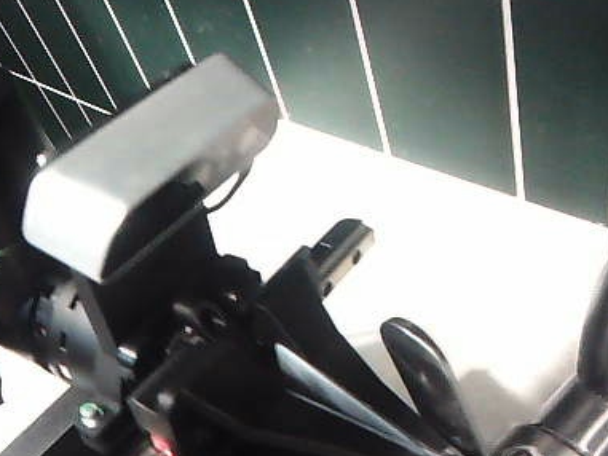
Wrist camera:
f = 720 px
In this image, the depth of the spot at (161, 375) is roughly 0.202 meters.
From the lens, the spot at (607, 330) is about 0.213 meters away.
The z-distance from the camera to the spot at (39, 171) is 0.174 meters.
The distance between the lens and the spot at (292, 187) is 0.464 meters.
Along the viewing axis, the spot at (407, 29) lies beyond the spot at (216, 399) by 0.118 meters.
The scene depth at the spot at (351, 241) is 0.280 meters.
The real-world distance between the spot at (216, 399) and the spot at (607, 330) is approximately 0.112 meters.
